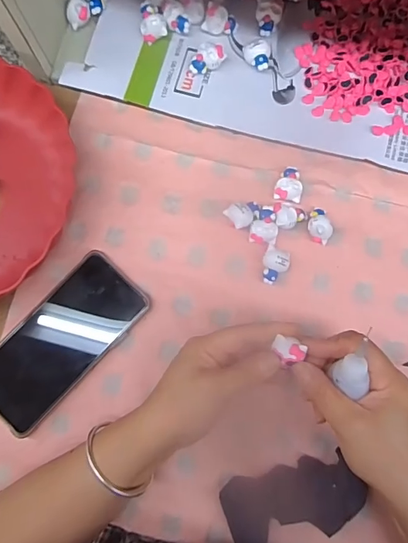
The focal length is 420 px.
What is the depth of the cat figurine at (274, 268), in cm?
38.6
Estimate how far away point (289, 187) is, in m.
0.398
